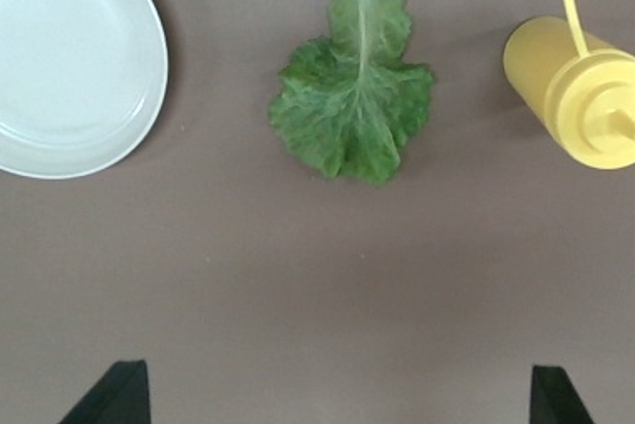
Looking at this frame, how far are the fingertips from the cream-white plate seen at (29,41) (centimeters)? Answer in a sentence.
The cream-white plate seen at (29,41) sits 44.0 cm from the gripper's fingertips.
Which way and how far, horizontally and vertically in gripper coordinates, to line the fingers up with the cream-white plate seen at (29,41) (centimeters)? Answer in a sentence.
The alignment correction needed for the cream-white plate seen at (29,41) in the gripper's frame is 25.9 cm to the left and 10.0 cm up.
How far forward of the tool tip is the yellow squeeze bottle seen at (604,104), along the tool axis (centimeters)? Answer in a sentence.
The yellow squeeze bottle seen at (604,104) lies ahead of the gripper tips, along the gripper axis, by 18.0 cm.
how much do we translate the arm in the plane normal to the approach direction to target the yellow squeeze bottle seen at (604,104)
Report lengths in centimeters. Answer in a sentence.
To line the gripper up with the yellow squeeze bottle seen at (604,104), it should move 12.4 cm to the right and 6.0 cm up.
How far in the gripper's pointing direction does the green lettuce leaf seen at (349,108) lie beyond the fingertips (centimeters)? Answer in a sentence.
For the fingertips to be even with the green lettuce leaf seen at (349,108), the arm must advance 33.9 cm.
